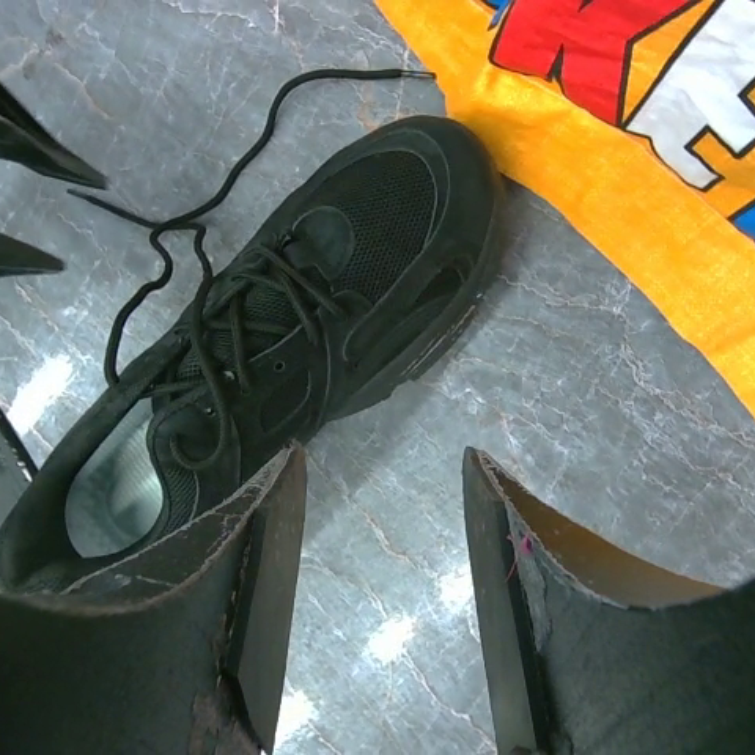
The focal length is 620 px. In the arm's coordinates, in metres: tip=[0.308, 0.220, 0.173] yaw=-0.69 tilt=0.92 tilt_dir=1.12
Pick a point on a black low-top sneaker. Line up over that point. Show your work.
Black low-top sneaker: pixel (360, 279)
Spot straight below the gripper: (482, 425)
Error right in the picture ≈ -0.036 m
Error up in the picture ≈ 0.061 m
Picture right, in the arm's axes = (cos(yaw), sin(yaw)) = (cos(-0.69), sin(-0.69)) = (0.771, -0.637)
Picture up, in the arm's axes = (-sin(yaw), cos(yaw)) = (0.637, 0.771)
Move = error right × picture right + error up × picture up = -0.036 × (0.771, -0.637) + 0.061 × (0.637, 0.771) = (0.011, 0.070) m
New position = tip + move = (0.308, 0.220) + (0.011, 0.070) = (0.319, 0.290) m
Length of the move = √(0.011² + 0.070²) = 0.071 m
Lined up to begin with (within 0.02 m)? 0.071 ≥ 0.02, so no
